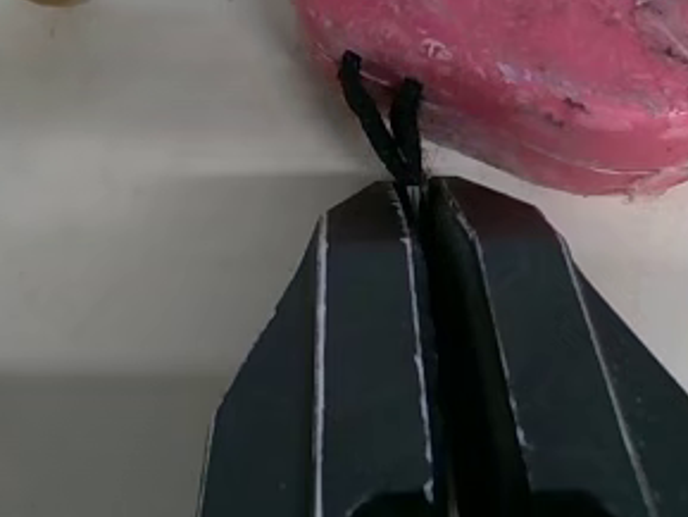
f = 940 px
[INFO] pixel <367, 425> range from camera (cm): 6
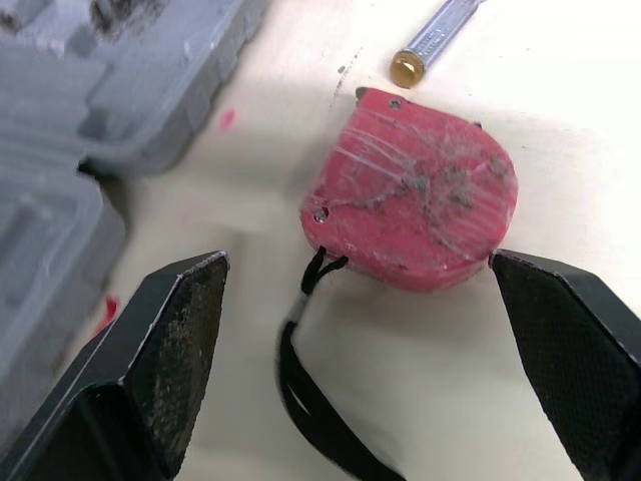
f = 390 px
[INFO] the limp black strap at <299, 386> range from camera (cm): 10
